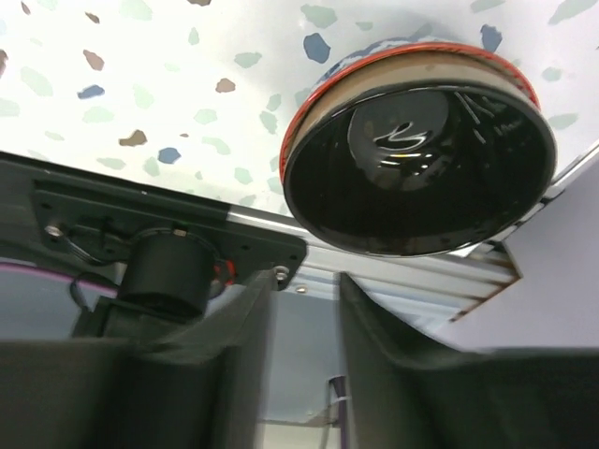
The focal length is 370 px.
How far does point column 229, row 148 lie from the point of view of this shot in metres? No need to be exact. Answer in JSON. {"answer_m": 0.23}
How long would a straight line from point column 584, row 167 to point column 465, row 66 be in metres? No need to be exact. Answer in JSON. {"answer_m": 0.20}
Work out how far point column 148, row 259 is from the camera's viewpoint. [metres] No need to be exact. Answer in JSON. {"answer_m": 0.25}
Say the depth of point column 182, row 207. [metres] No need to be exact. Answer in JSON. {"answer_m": 0.27}
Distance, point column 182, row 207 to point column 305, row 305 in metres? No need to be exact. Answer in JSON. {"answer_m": 0.17}
